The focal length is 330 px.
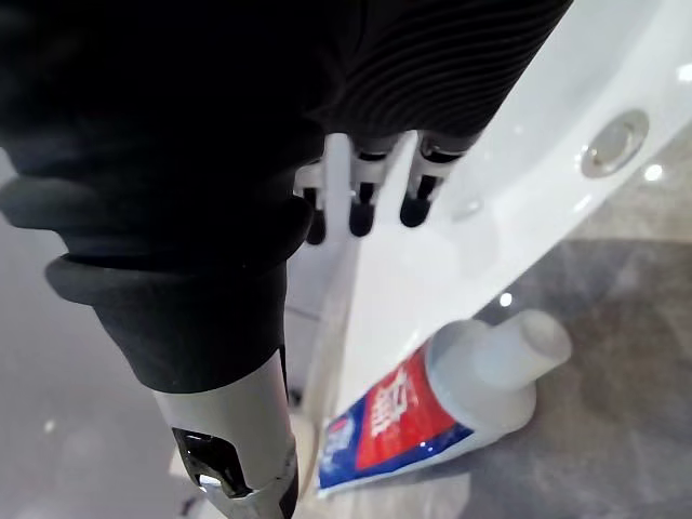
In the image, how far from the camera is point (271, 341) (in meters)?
0.071

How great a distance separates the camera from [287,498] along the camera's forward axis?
0.101m

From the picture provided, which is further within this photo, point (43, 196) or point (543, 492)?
point (543, 492)

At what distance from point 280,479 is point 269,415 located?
0.091ft

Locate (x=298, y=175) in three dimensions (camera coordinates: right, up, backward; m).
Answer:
(-0.014, 0.035, -0.119)

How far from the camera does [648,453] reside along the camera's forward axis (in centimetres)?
9.6

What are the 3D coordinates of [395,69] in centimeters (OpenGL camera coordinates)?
(1.2, 4.1, -6.6)

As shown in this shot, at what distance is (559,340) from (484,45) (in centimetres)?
6.6

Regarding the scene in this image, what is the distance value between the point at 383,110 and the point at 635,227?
12.6cm

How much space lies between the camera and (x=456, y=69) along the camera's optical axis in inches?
2.64

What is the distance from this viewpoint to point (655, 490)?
91 millimetres

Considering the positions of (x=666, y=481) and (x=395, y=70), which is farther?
(x=666, y=481)

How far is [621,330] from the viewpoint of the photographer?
118 millimetres

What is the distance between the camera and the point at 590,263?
140 millimetres

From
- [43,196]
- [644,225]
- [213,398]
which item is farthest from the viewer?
[644,225]

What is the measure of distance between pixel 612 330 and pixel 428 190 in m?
0.088

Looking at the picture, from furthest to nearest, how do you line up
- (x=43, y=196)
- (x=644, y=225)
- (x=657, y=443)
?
(x=644, y=225) > (x=657, y=443) > (x=43, y=196)

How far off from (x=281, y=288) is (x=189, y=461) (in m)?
0.052

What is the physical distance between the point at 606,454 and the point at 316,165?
5.49 inches

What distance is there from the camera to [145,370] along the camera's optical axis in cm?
6.6

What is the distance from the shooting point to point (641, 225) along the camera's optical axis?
0.430ft

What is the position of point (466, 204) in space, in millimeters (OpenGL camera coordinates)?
(154, 80, -385)

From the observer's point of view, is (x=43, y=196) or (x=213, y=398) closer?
(x=43, y=196)
